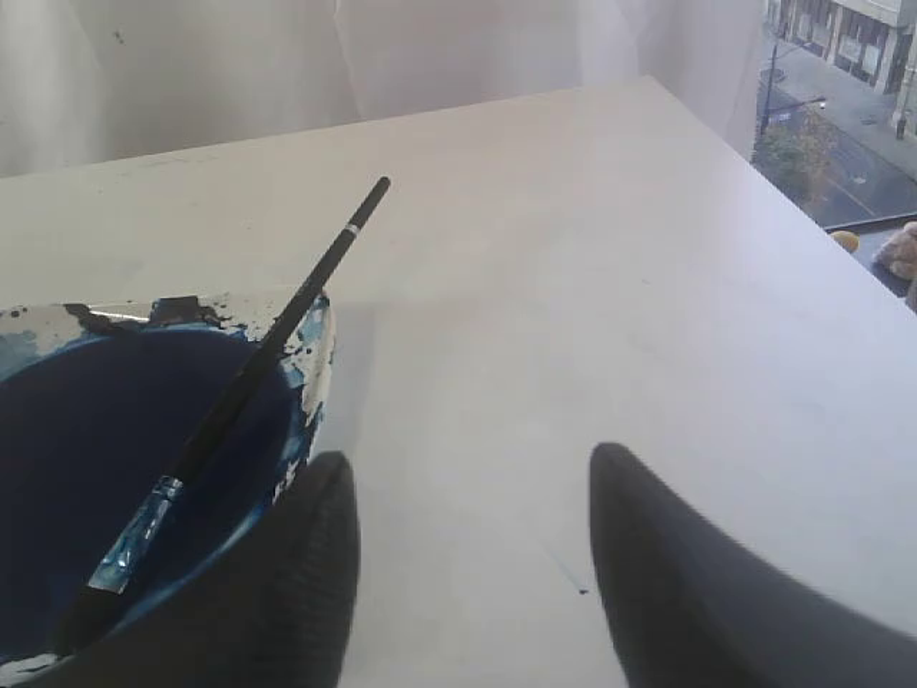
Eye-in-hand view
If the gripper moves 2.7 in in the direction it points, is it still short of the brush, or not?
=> Yep
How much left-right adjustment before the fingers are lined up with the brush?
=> 5.6 in to the left
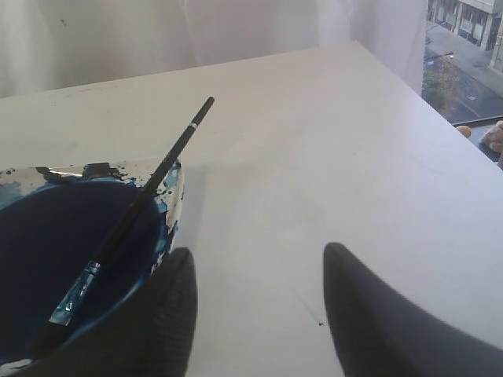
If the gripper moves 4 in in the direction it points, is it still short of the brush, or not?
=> Yep
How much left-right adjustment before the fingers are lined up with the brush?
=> 5.6 in to the left
